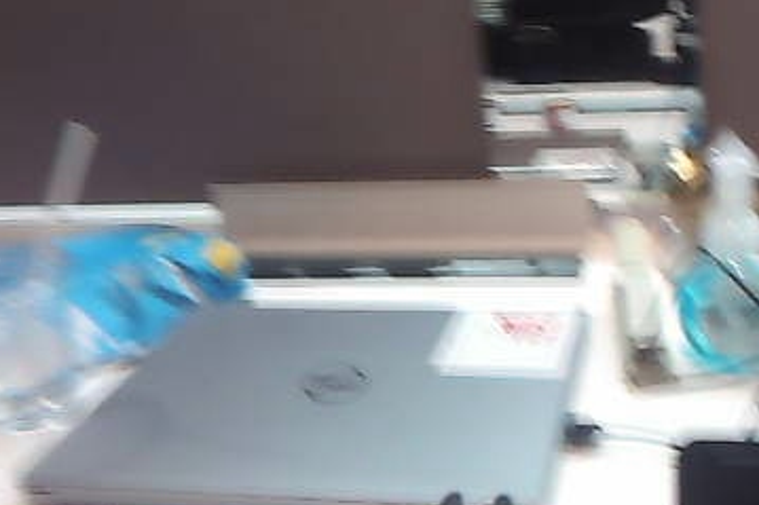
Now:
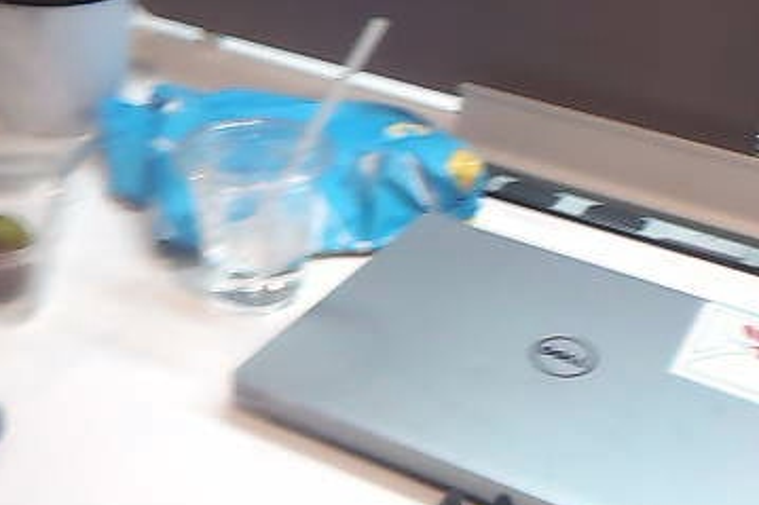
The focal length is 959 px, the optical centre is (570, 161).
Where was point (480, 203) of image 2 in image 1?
[244, 283]
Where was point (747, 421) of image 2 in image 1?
[503, 387]
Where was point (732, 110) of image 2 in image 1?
[456, 148]
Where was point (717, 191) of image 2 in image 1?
[468, 222]
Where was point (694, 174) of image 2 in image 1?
[444, 212]
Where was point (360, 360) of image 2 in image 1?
[142, 437]
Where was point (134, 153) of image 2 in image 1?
out of view
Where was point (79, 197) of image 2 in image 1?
out of view
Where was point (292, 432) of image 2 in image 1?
out of view
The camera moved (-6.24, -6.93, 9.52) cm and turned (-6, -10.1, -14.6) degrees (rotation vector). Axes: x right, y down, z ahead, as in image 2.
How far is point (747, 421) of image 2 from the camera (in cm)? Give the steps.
Same point in image 1: (503, 387)
Lens distortion: small
Corrected for the turn = (503, 387) rotated by (6, 10.1, 14.6) degrees = (629, 281)
Parallax in y = 281 - 421 = -140 px
Pixels from centre = 281 - 161 = 120 px
Depth = (focal length * move down - pixels from centre * move ahead) / parallax = (959 * (-6.93) - 120 * 9.52) / (-140) = (-6645.87 - 1142.4) / (-140) = -7788.27 / (-140) = 55.6 cm
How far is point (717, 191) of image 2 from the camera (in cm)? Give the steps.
Same point in image 1: (468, 222)
Lens distortion: small
Corrected for the turn = (468, 222) rotated by (6, 10.1, 14.6) degrees = (637, 116)
Parallax in x = 637 - 717 = -80 px
Pixels from centre = 637 - 570 = 67 px
Depth = (focal length * move right - pixels from centre * move ahead) / parallax = (959 * (-6.24) - 67 * 9.52) / (-80) = (-5984.16 - 637.84) / (-80) = -6622 / (-80) = 82.8 cm
